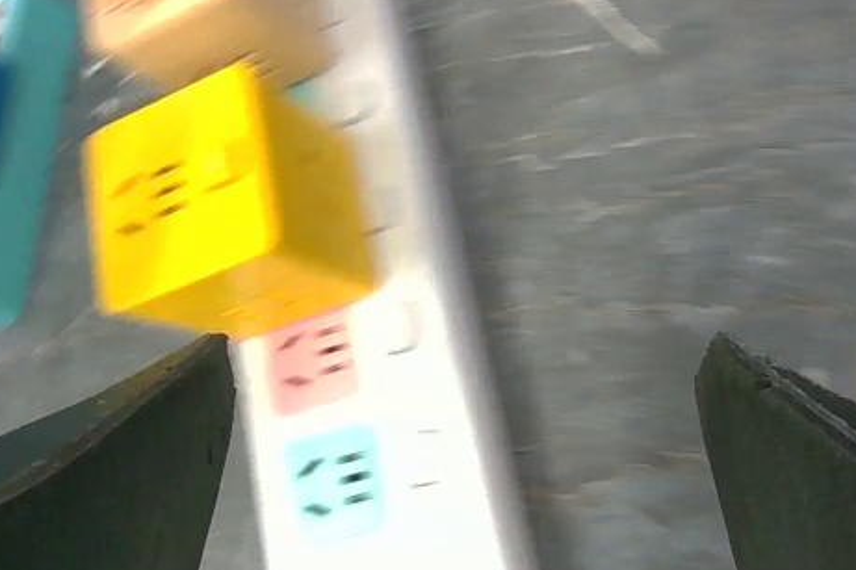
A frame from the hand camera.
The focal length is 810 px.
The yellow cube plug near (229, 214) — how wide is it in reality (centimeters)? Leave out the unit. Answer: 8.1
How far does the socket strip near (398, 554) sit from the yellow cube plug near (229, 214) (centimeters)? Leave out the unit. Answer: 11.1
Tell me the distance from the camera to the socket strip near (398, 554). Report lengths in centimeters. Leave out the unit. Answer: 23.8
